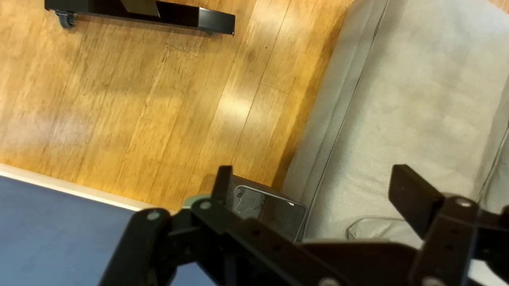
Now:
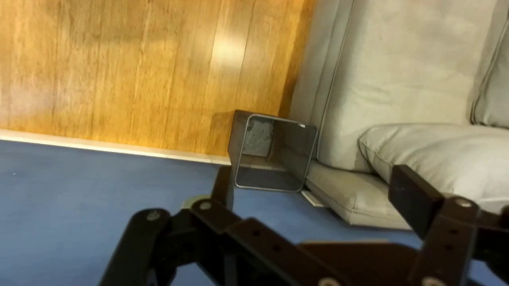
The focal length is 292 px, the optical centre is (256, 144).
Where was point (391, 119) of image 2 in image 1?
[385, 211]
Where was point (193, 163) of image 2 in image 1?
hidden
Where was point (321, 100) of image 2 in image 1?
[314, 179]
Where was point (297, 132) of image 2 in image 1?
[288, 207]
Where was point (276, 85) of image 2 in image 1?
[274, 155]
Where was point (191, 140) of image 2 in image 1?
[177, 198]
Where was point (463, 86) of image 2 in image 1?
[462, 187]
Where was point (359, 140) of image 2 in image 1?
[348, 230]
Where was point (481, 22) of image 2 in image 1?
[481, 127]
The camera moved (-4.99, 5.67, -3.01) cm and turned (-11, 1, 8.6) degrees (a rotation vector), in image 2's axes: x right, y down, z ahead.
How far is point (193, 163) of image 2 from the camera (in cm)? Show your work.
Match in image 1: hidden, so can't triangulate
Estimated depth: about 121.7 cm
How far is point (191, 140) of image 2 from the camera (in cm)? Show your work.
Match in image 1: (177, 198)
Lens distortion: small
Without the rotation = (177, 198) rotated by (11, -1, -8.6) degrees = (178, 153)
Disparity in x = 178 - 191 = -13 px
Pixels from centre = 178 - 256 = -78 px
Depth = (focal length * move right - pixels from centre * move ahead) / disparity = (292 * (-4.99) - (-78) * (-3.01)) / (-13) = (-1457.08 - 234.78) / (-13) = -1691.86 / (-13) = 130.1 cm
